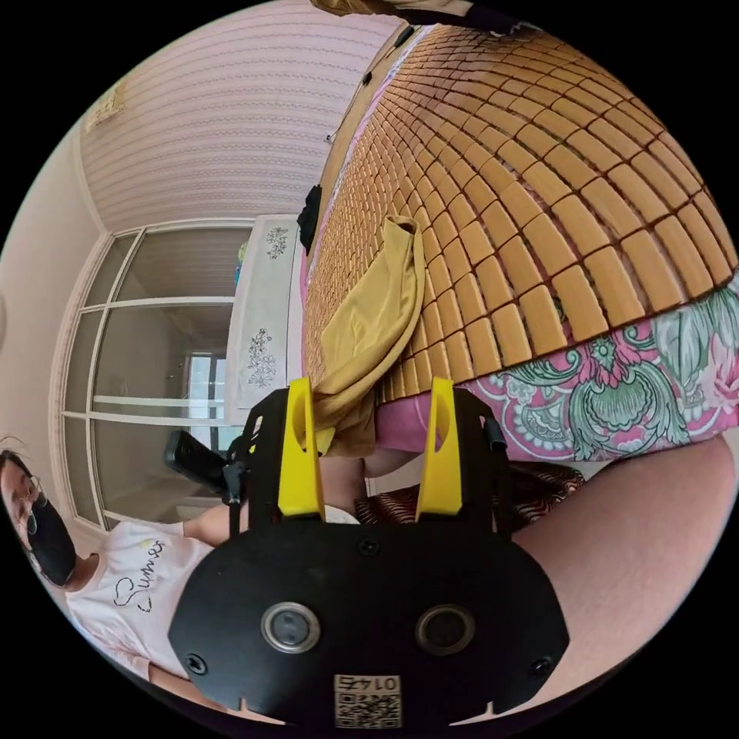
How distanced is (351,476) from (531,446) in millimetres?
534

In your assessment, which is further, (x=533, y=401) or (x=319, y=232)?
(x=319, y=232)

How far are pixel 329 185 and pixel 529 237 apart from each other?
4.466 ft

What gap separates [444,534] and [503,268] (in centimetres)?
16.7

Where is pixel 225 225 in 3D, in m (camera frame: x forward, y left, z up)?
(1.673, 1.524, 1.591)

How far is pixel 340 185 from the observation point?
678 mm

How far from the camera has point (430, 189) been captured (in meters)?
0.194

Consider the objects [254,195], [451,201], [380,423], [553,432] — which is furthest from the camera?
[254,195]

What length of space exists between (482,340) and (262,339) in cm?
162.8

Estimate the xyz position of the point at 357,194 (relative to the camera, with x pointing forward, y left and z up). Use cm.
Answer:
(45.6, 3.1, 47.7)

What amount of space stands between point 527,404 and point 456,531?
0.119 m

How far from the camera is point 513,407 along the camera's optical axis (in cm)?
13.6

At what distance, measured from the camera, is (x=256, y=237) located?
1.648m

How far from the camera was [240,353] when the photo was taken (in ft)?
4.717

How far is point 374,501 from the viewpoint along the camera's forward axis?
18.68 inches

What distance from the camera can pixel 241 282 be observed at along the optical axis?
1542 mm

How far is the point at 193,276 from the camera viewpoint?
1.758 meters

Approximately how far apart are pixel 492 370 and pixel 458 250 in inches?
4.46

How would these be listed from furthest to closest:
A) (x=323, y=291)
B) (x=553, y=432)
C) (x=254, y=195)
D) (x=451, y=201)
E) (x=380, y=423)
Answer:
(x=254, y=195) > (x=323, y=291) > (x=380, y=423) > (x=451, y=201) > (x=553, y=432)

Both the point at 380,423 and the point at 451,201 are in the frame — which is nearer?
the point at 451,201

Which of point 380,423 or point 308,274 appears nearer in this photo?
point 380,423

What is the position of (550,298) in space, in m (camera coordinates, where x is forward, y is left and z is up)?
(0.100, -0.111, 0.047)

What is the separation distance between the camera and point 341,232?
59.2 centimetres
